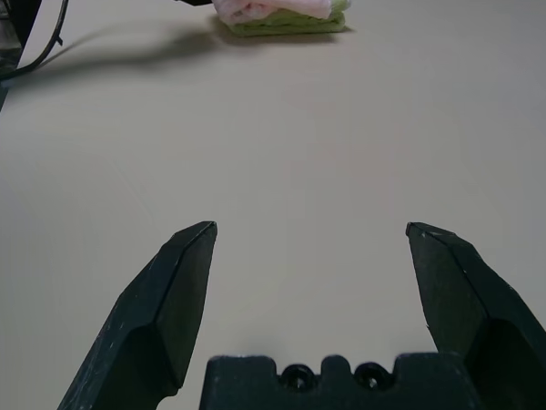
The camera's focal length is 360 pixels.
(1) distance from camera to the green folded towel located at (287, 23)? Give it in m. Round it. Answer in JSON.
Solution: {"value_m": 0.50}
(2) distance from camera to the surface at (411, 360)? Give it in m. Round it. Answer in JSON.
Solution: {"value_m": 0.06}
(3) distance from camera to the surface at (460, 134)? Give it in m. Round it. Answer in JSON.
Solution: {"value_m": 0.32}
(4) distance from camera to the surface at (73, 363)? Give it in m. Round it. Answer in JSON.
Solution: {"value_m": 0.15}
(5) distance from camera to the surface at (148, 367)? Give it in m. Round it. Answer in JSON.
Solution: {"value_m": 0.08}
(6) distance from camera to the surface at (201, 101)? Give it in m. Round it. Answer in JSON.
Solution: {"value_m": 0.33}
